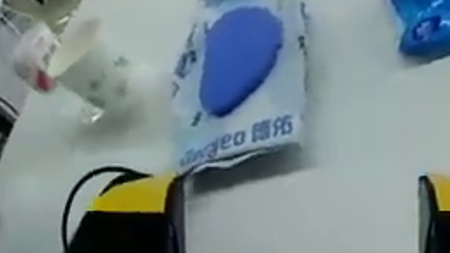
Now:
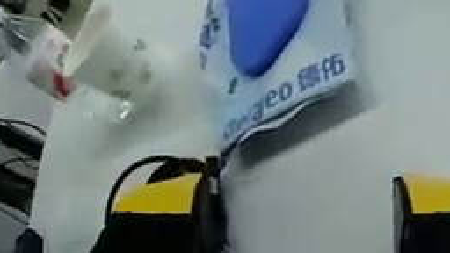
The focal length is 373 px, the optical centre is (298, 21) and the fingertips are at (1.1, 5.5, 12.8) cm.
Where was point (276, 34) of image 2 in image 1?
[242, 83]
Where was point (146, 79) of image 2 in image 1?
[122, 93]
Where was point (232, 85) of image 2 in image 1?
[196, 118]
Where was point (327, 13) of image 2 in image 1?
[290, 75]
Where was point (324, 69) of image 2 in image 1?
[275, 126]
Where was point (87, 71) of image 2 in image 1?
[69, 76]
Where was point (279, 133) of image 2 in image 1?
[229, 172]
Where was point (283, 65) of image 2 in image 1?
[242, 114]
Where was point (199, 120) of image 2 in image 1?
[164, 141]
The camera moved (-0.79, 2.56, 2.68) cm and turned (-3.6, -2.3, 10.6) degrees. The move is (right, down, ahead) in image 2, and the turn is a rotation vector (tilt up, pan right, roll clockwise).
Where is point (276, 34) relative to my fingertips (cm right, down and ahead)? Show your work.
In image 1: (242, 83)
Lens distortion: small
Corrected for the turn = (242, 83) rotated by (3.6, 2.3, -10.6) degrees = (268, 67)
Shift in y = 67 - 34 = 33 px
Pixels from centre = 67 - 21 = 46 px
Depth = (focal length * move down - pixels from centre * move ahead) / shift = (373 * 2.56 - 46 * 2.68) / 33 = (954.88 - 123.28) / 33 = 831.6 / 33 = 25.2 cm
Right of the camera = (x - centre x) * depth / focal length = (276 - 298) * 25.2 / 373 = -1.5 cm
Down from the camera = (y - centre y) * depth / focal length = (34 - 21) * 25.2 / 373 = 0.9 cm
Offset = (right, down, depth) - fingertips = (-1.5, 0.9, 25.2) - (1.1, 5.5, 12.8) = (-2.6, -4.6, 12.4) cm
Would closing now pinch that exact spot? no
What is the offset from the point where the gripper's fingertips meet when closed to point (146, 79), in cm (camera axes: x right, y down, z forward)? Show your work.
In image 1: (122, 93)
Lens distortion: too large to triangulate
Depth ≈ 29.5 cm
Right of the camera ≈ -12.9 cm
Down from the camera ≈ 5.0 cm
Offset = (right, down, depth) - fingertips = (-12.9, 5.0, 29.5) - (1.1, 5.5, 12.8) = (-14.0, -0.5, 16.7) cm
Would closing now pinch that exact spot? no
